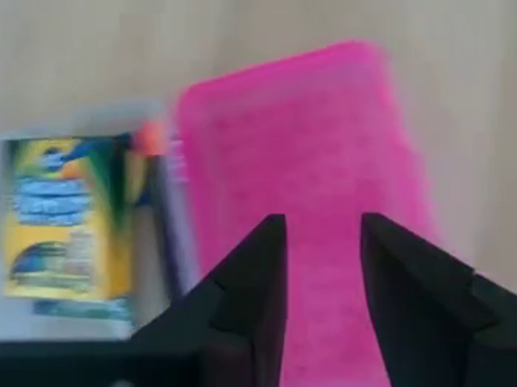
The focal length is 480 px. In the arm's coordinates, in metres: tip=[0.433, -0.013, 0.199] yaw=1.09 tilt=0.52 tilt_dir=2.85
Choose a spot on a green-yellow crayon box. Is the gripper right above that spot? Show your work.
Green-yellow crayon box: at (67, 218)
Going straight down, the gripper lands at: (332, 236)
Gap right in the image ~ -0.155 m
Gap up in the image ~ 0.009 m
Image right, in the arm's axes = (cos(yaw), sin(yaw)) = (cos(1.09), sin(1.09)) = (0.462, 0.887)
Image up, in the arm's axes = (-sin(yaw), cos(yaw)) = (-0.887, 0.462)
Move = gap right * image right + gap up * image up = -0.155 * (0.462, 0.887) + 0.009 * (-0.887, 0.462) = (-0.080, -0.133) m
New position = tip + move = (0.433, -0.013) + (-0.080, -0.133) = (0.353, -0.146) m
Distance to move = sqrt((-0.080)**2 + (-0.133)**2) = 0.155 m
Lined up (within 0.02 m)? 0.155 >= 0.02, so no
